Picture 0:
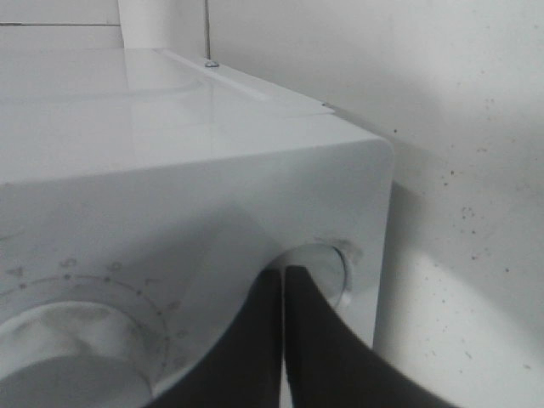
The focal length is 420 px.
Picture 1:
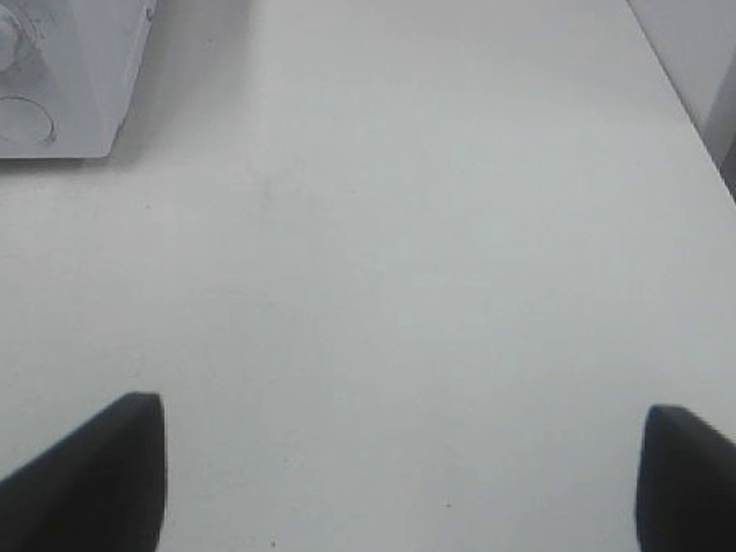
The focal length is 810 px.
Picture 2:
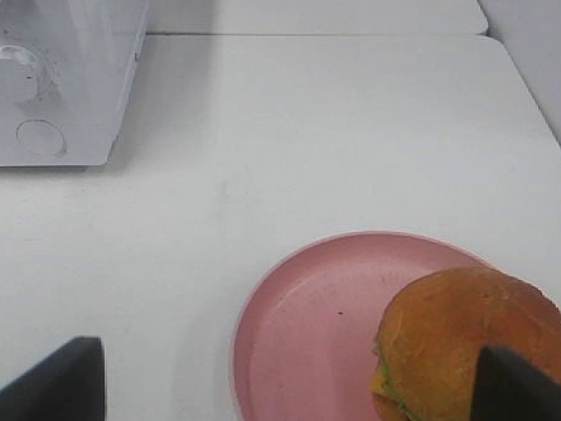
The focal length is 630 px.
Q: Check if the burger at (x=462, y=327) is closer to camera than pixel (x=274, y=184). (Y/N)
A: Y
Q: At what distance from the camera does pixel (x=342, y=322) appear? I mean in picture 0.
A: 8.8 centimetres
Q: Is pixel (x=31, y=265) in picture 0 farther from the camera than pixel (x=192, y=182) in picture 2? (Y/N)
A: N
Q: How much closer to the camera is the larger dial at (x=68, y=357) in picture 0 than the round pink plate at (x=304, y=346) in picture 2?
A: 32.4 centimetres
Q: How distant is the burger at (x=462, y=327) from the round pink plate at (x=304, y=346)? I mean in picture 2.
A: 13.1 centimetres
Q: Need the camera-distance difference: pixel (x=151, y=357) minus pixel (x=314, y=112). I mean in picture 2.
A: -19.4 centimetres
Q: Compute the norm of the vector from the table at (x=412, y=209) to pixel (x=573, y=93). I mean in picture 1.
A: 17.9 centimetres
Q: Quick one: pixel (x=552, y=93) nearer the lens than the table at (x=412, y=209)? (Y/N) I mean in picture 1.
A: N
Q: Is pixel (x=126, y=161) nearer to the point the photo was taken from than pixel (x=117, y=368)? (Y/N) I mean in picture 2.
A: N
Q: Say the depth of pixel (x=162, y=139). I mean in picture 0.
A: 11.2 centimetres
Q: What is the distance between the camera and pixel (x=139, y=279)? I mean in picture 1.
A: 47.0 centimetres
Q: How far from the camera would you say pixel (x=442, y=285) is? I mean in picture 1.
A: 46.9 centimetres
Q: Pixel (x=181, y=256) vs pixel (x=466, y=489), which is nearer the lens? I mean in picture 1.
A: pixel (x=466, y=489)
